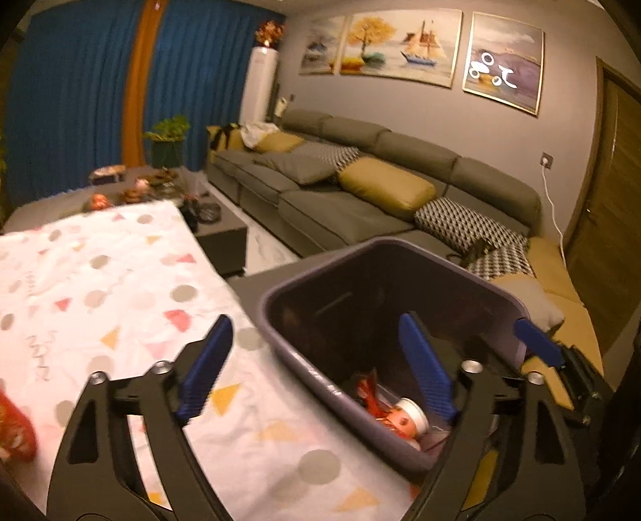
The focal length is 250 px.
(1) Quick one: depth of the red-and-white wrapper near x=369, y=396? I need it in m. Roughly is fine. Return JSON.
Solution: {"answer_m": 0.3}
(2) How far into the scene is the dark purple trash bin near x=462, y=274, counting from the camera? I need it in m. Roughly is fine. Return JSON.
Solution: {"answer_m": 0.3}
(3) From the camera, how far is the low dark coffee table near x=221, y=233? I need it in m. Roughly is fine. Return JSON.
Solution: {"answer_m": 0.9}
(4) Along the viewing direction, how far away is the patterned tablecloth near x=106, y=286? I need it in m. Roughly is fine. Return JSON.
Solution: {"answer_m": 0.2}
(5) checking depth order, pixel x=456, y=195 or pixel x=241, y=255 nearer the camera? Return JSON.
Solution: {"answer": "pixel x=241, y=255"}
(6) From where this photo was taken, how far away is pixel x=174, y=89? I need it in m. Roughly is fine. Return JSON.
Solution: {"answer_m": 2.0}
